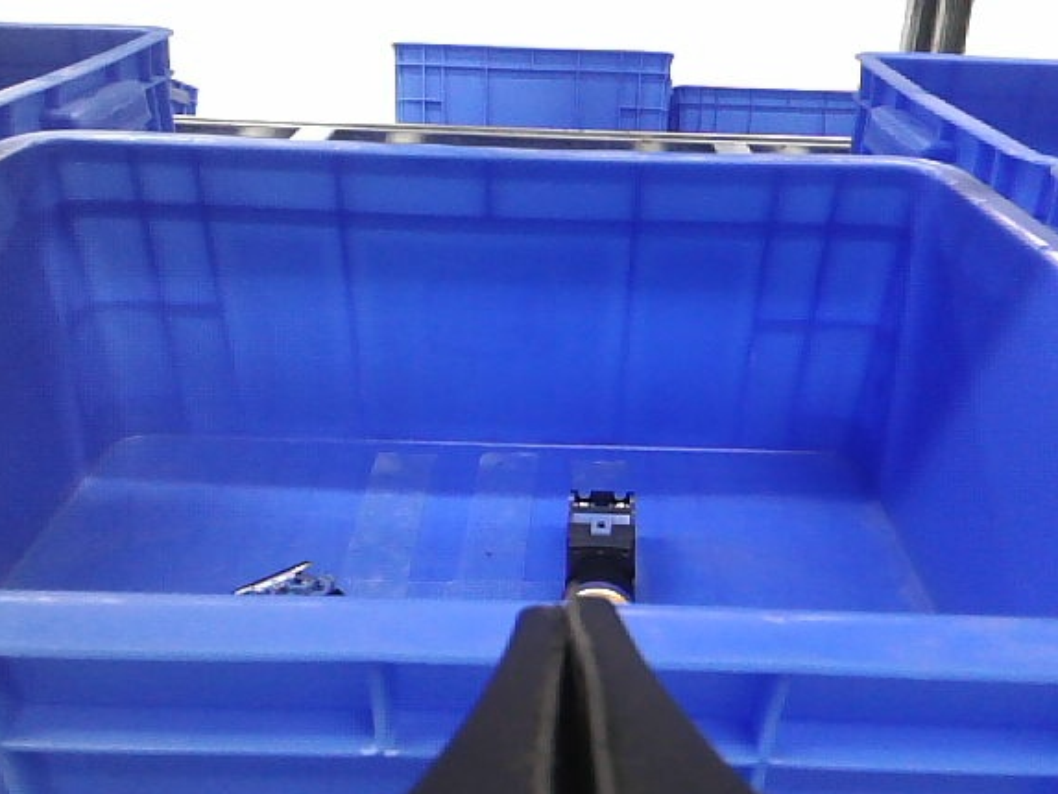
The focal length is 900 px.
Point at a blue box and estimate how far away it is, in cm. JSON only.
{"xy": [115, 96], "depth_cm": 56.0}
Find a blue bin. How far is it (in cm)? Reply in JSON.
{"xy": [700, 109], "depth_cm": 123.8}
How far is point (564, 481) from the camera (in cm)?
44.0
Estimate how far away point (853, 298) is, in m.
0.422
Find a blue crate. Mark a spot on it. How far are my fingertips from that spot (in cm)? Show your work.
Where the fingertips would meet: at (568, 669), depth ~ 11.7 cm
Blue crate: at (447, 84), depth ~ 109.0 cm
Forward = object depth - fingertip depth = 109.0 - 11.7 = 97.3 cm
Right of the fingertips ~ -13.9 cm
Down from the fingertips ~ -44.0 cm
Straight-line distance = sqrt(forward**2 + right**2 + down**2) = sqrt(97.3**2 + (-13.9)**2 + (-44.0)**2) = 107.7 cm
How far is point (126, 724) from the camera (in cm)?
16.6
